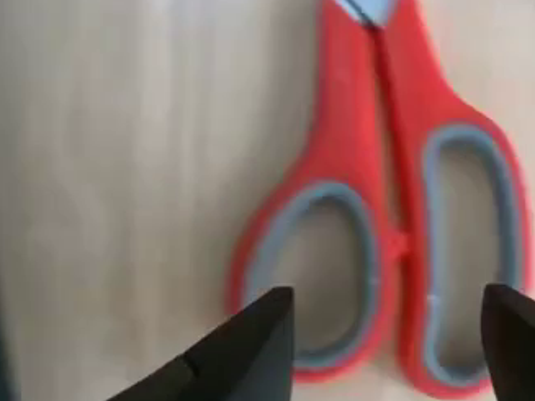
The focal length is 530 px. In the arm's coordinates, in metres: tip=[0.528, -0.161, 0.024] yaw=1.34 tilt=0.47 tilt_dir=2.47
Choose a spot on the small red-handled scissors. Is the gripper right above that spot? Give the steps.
Small red-handled scissors: pixel (383, 233)
Spot straight below the gripper: (375, 300)
Error right in the picture ≈ 0.001 m
Error up in the picture ≈ 0.016 m
Picture right, in the arm's axes = (cos(yaw), sin(yaw)) = (cos(1.34), sin(1.34)) = (0.229, 0.973)
Picture up, in the arm's axes = (-sin(yaw), cos(yaw)) = (-0.973, 0.229)
Move = error right × picture right + error up × picture up = 0.001 × (0.229, 0.973) + 0.016 × (-0.973, 0.229) = (-0.015, 0.005) m
Target = tip + move = (0.528, -0.161) + (-0.015, 0.005) = (0.513, -0.156) m
Distance to move = √((-0.015)² + 0.005²) = 0.016 m
Lined up (within 0.02 m)? 0.016 < 0.02, so yes
